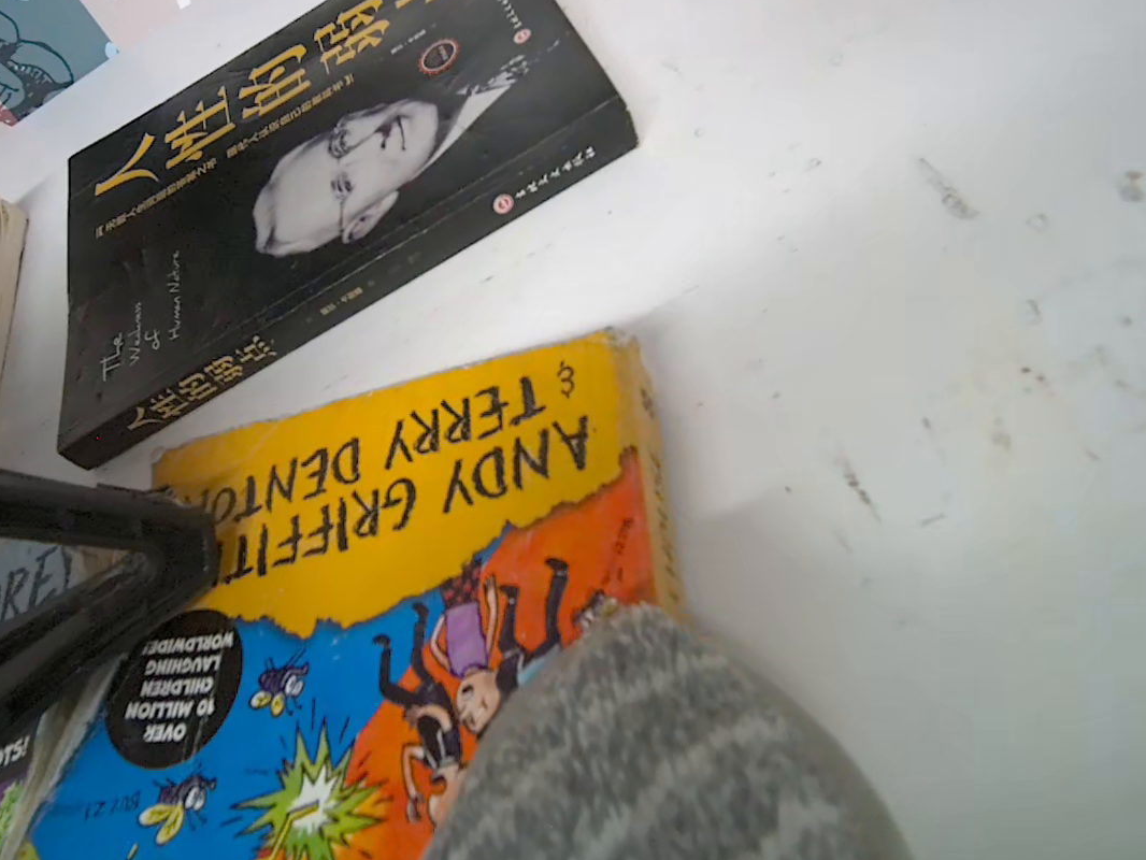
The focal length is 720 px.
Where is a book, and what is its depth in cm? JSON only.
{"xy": [431, 105], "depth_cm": 20.3}
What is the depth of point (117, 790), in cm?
13.4
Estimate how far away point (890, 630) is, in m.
0.107
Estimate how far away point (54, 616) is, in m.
0.137
